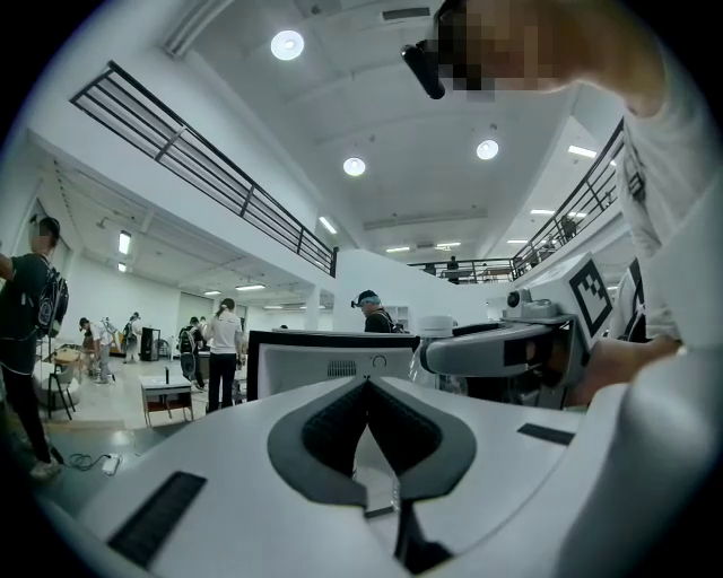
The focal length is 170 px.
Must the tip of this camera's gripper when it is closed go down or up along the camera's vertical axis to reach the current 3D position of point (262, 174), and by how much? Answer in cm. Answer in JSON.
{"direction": "up", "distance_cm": 232.4}

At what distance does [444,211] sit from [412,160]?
2347mm

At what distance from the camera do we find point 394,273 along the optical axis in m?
4.364

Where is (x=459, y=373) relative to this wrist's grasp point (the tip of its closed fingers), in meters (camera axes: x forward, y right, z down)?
(0.008, 0.066, 0.010)

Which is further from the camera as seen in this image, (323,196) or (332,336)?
(323,196)

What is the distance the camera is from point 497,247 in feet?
20.933

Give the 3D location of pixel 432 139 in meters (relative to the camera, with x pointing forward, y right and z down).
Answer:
(3.118, 1.588, -3.650)

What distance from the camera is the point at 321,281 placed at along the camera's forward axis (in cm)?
415.8

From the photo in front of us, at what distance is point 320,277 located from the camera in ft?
13.478

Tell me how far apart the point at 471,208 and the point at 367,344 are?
22.079 ft

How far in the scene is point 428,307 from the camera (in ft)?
12.890

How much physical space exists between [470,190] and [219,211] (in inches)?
242.95

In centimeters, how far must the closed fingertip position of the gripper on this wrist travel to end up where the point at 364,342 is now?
21.3

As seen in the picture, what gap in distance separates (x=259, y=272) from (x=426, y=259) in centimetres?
676.1

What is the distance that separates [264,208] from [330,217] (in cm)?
265.3

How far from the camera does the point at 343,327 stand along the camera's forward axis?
14.118 feet

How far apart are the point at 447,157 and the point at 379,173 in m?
1.908

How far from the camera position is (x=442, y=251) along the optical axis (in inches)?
296.87

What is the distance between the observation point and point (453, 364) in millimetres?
119

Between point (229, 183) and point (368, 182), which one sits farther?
point (368, 182)

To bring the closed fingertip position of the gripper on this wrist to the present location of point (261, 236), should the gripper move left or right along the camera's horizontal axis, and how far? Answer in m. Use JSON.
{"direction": "left", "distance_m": 1.694}

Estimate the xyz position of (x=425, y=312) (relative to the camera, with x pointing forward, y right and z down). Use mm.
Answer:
(3907, 1418, 468)

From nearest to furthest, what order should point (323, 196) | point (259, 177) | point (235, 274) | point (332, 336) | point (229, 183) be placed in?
point (332, 336), point (229, 183), point (259, 177), point (235, 274), point (323, 196)

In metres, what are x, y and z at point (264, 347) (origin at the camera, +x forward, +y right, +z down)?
(0.267, -0.175, 0.096)

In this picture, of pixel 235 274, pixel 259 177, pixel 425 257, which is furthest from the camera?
pixel 425 257

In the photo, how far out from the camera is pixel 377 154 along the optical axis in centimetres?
366.0

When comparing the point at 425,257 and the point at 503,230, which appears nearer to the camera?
the point at 503,230
